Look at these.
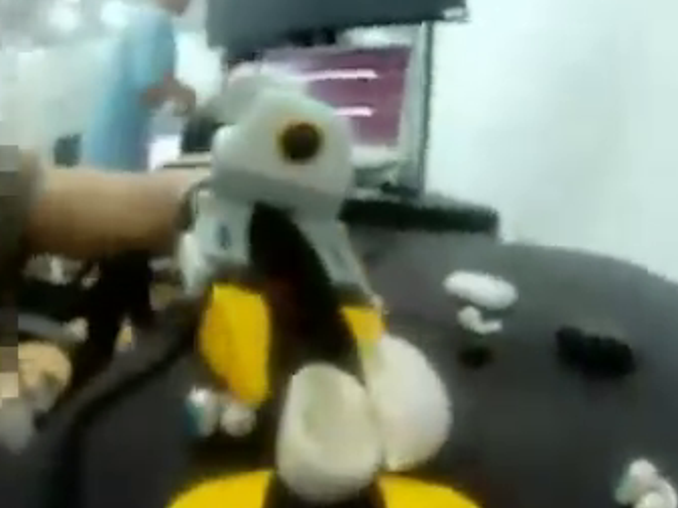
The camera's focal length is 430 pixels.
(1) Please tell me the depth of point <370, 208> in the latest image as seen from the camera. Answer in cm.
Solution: approx. 128.6 cm
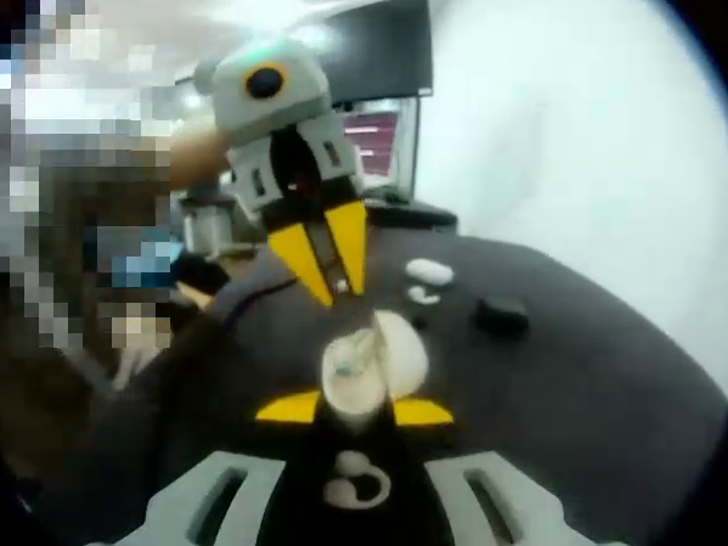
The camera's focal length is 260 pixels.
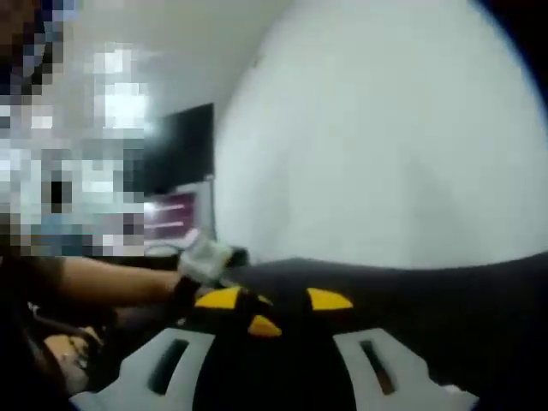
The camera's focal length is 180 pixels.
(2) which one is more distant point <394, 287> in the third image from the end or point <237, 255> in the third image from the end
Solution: point <394, 287> in the third image from the end
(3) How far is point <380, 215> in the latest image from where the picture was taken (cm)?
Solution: approx. 49.7 cm
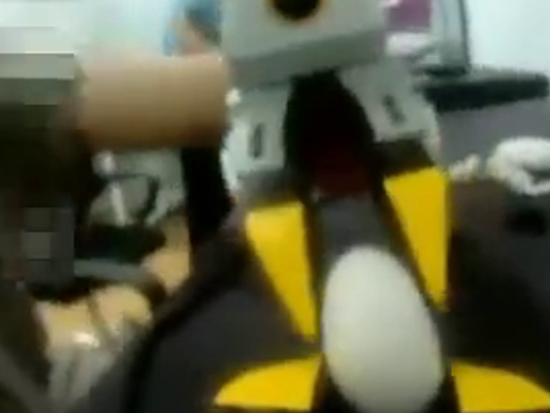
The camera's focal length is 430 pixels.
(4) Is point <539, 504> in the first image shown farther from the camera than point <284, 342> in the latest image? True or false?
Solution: false
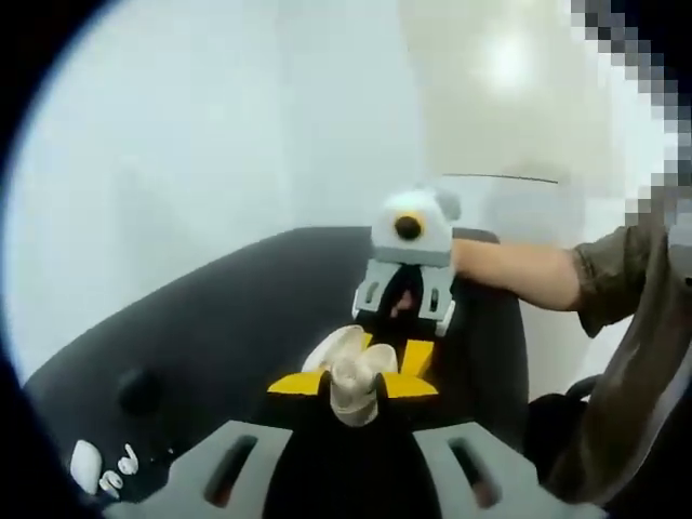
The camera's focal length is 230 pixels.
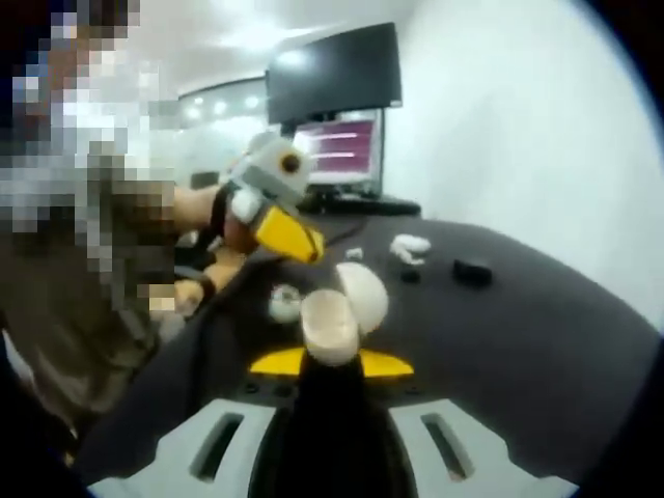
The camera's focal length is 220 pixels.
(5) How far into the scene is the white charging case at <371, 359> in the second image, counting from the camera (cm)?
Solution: approx. 11.4 cm
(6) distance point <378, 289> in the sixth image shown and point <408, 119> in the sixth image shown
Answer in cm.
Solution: approx. 178.6 cm
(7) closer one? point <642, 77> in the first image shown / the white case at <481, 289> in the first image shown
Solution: the white case at <481, 289> in the first image shown
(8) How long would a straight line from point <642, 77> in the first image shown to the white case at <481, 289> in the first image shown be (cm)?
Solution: approx. 67.3 cm
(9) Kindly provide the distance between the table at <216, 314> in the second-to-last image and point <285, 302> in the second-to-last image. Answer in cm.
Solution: approx. 11.0 cm
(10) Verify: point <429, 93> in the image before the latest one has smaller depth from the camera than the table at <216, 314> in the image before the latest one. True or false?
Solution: false
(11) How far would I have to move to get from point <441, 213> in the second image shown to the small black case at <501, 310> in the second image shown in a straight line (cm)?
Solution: approx. 122.5 cm
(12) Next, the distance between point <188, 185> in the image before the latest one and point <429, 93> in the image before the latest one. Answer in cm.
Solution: approx. 70.3 cm
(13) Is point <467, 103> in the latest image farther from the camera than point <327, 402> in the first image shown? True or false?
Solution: true
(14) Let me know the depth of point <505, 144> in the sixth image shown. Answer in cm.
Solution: approx. 52.3 cm
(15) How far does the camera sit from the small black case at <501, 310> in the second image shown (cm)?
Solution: approx. 22.2 cm
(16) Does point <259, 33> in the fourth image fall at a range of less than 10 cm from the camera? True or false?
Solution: false
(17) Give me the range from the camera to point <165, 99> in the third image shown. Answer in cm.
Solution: approx. 140.5 cm
